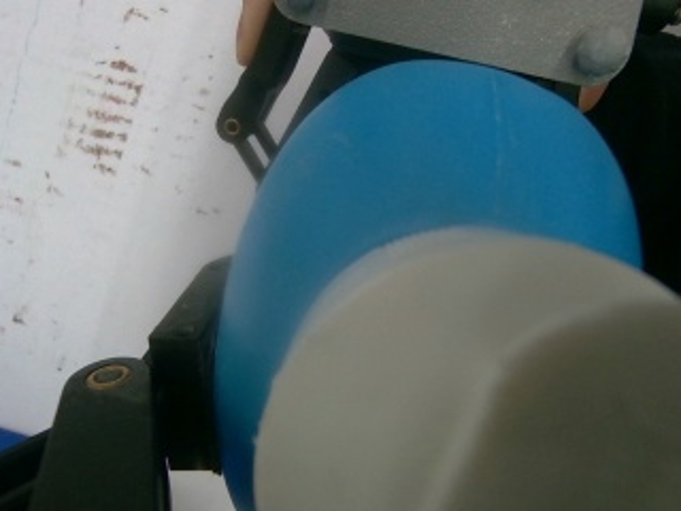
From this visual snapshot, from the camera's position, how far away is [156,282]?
30.5 centimetres

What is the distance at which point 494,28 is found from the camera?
0.363ft

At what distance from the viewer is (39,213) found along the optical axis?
11.82 inches

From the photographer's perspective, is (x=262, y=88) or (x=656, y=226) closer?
(x=262, y=88)

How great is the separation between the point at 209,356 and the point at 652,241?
0.39 m

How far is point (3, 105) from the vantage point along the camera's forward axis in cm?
29.4

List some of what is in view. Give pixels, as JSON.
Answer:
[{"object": "whitish cap", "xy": [479, 373]}, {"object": "blue shoulder", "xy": [437, 160]}]

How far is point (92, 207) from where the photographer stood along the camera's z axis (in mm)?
300

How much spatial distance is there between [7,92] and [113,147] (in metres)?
0.08

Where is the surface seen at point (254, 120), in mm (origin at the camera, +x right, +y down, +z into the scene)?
(-26, -40, 137)

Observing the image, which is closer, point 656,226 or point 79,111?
point 79,111

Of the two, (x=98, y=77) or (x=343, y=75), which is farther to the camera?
(x=98, y=77)

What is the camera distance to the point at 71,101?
295 mm

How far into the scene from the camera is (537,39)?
0.360 ft

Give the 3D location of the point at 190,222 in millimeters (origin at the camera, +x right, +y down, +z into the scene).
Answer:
(-99, -22, 302)

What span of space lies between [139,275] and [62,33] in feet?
0.53

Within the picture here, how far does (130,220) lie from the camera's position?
30.2cm

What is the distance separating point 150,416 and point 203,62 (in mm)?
276
